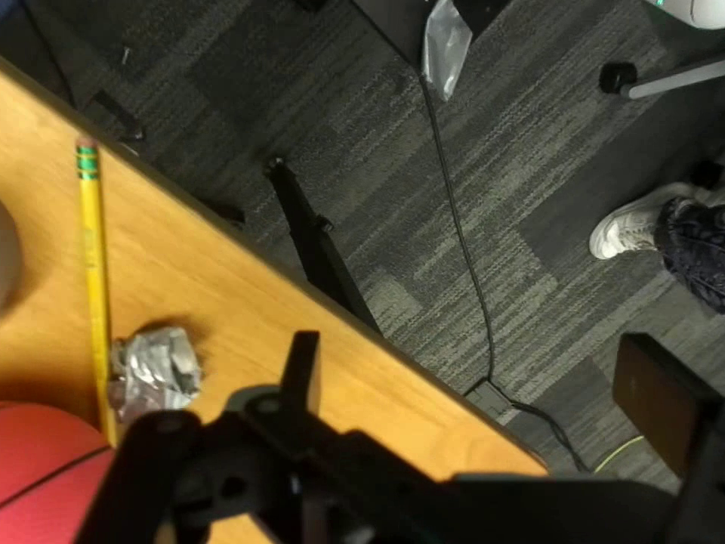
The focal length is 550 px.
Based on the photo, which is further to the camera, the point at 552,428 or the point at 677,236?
the point at 552,428

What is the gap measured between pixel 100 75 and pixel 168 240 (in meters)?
0.95

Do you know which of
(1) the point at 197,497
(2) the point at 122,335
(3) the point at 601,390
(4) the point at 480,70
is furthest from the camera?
(3) the point at 601,390

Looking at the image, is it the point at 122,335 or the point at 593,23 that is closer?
the point at 122,335

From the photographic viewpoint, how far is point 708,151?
1365mm

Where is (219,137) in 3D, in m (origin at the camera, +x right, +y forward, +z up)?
(-0.294, 1.142, 0.277)

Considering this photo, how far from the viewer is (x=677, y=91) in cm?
128.1

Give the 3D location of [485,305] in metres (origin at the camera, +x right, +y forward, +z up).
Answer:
(0.330, 1.487, -0.091)

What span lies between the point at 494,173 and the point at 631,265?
519 mm

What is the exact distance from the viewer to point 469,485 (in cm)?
9.4

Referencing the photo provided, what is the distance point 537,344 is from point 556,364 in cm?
10.4

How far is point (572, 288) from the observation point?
1523 millimetres

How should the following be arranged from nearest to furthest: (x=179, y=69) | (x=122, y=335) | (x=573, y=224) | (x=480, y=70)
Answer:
(x=122, y=335)
(x=179, y=69)
(x=480, y=70)
(x=573, y=224)

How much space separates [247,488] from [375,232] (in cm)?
121.3

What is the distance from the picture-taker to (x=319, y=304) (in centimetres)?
29.2

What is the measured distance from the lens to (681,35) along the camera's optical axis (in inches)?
48.54

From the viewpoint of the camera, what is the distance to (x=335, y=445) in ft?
0.31

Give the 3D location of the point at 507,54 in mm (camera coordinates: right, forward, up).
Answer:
(310, 1184, 464)

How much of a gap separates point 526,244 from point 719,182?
1.533 feet

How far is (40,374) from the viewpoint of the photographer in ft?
0.90

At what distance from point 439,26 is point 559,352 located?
1.39 metres

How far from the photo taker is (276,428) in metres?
0.11

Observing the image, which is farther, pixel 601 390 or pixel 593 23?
pixel 601 390
